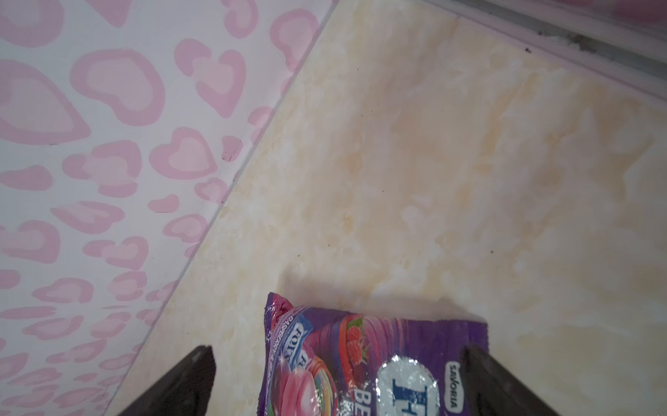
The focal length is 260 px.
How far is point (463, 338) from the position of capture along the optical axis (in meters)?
0.141

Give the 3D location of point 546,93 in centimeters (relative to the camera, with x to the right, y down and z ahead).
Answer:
(11.6, -5.8, 14.1)

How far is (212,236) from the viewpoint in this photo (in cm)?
36.6

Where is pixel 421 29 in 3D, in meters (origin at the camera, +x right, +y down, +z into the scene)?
(0.068, -0.128, 0.199)

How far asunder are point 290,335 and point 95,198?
298 millimetres

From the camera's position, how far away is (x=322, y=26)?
304 millimetres

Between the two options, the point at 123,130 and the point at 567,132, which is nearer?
the point at 567,132

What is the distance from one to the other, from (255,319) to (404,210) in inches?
7.76

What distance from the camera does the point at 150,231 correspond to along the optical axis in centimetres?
37.3

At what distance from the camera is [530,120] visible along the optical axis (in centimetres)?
14.3

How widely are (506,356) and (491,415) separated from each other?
0.069 meters

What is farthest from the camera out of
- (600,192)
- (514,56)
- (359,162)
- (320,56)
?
(320,56)

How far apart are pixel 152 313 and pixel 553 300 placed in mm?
603

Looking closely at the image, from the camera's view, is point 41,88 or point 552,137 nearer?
point 552,137

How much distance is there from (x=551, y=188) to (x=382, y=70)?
0.485 feet

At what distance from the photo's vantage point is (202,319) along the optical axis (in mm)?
347

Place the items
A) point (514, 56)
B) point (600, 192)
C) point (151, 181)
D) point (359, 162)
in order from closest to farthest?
point (600, 192) < point (514, 56) < point (359, 162) < point (151, 181)

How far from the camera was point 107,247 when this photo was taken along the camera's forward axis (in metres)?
0.358

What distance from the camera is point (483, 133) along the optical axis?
0.518 ft

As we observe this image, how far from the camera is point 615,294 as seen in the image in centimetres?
11.2

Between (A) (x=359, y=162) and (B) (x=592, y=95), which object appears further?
(A) (x=359, y=162)

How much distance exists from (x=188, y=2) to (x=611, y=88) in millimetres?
318

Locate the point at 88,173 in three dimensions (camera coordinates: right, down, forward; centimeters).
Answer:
(-27.6, -3.6, 29.0)
